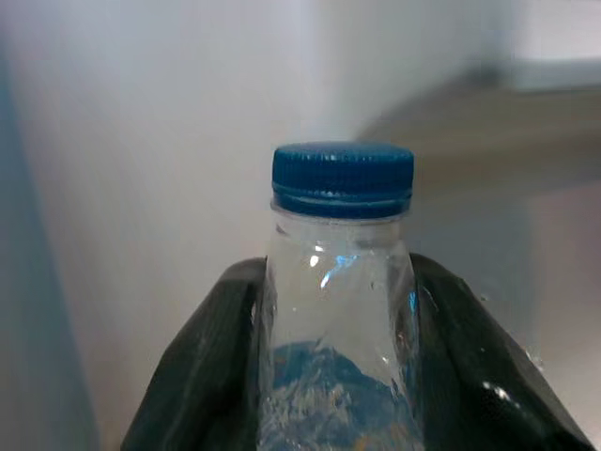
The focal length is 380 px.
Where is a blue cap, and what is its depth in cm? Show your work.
Pixel: (345, 180)
Endpoints: (272, 180), (411, 180)
Size in the image = 411 - 272 = 139 px
True size ≈ 2.7 cm
Distance = focal length · true size / size in the image = 380 · 2.7 / 139 = 7.4 cm
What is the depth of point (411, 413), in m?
0.075
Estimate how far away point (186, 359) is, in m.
0.062
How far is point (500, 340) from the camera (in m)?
0.063
